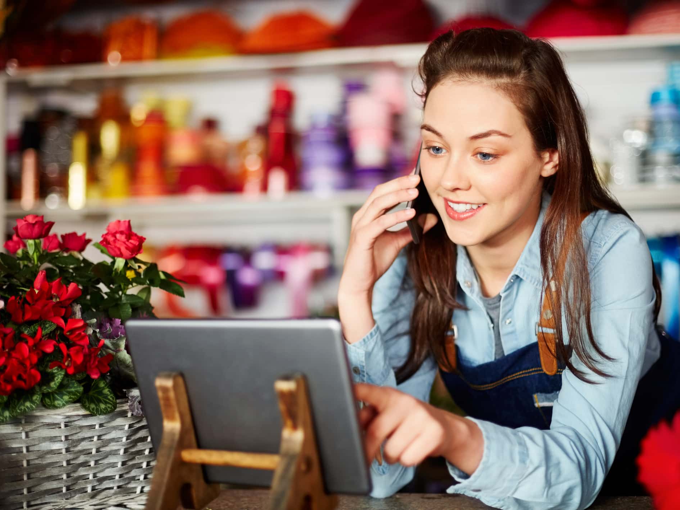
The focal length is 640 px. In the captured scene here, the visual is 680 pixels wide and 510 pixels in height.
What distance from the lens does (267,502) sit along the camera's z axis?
31.0 inches

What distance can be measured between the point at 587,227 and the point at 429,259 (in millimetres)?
289

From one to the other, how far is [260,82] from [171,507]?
2.00 metres

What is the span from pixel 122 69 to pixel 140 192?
1.38ft

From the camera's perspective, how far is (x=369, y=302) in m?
1.05

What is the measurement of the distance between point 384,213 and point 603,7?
1335 millimetres

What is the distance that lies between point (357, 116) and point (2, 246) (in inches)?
52.8

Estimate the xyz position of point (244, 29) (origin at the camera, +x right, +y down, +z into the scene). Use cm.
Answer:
(-36, -86, 246)

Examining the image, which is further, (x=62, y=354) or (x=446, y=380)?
(x=446, y=380)

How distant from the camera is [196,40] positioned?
2209 millimetres

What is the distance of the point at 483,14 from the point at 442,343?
1.29m

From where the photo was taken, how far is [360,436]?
59 centimetres

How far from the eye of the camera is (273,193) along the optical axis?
6.95 ft

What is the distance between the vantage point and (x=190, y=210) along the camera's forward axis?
214 centimetres

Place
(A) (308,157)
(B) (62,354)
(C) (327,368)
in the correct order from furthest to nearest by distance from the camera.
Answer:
(A) (308,157), (B) (62,354), (C) (327,368)

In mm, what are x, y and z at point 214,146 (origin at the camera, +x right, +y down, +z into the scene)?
(-435, -377, 2245)

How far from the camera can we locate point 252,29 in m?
2.43

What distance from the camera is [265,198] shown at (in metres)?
2.09

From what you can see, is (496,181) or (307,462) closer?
(307,462)

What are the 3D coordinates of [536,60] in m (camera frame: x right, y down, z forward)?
(0.32, -0.31, 1.03)

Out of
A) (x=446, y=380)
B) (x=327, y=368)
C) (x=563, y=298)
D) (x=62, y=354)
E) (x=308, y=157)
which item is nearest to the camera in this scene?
(x=327, y=368)

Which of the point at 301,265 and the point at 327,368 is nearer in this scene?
the point at 327,368

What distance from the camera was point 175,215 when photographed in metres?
2.25
